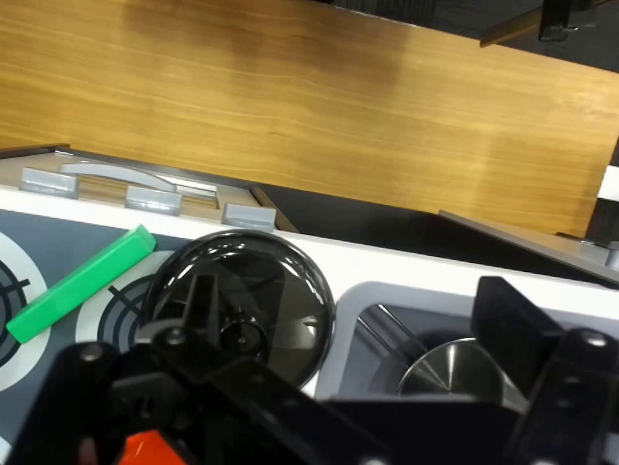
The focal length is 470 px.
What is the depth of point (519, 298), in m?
0.137
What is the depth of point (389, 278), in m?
0.309
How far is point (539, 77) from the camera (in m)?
0.823
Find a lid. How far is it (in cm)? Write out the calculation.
Location: (275, 302)
Edge pixels: (165, 262), (332, 328)
Span in pixels = √((332 - 165)² + (328 - 262)²) = 180 px
Actual span ≈ 11.3 cm
Distance from the camera = focal length × actual span / span in pixels = 470 × 11.3 / 180 = 29.5 cm
